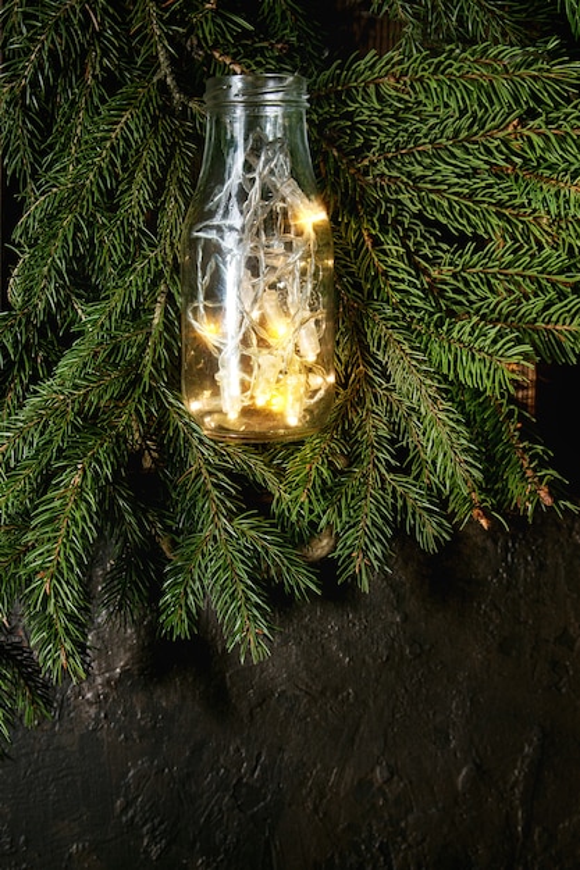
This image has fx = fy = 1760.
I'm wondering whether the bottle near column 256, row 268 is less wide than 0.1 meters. yes
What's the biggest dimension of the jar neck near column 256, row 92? 0.043 meters
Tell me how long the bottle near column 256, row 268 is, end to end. 0.157 meters
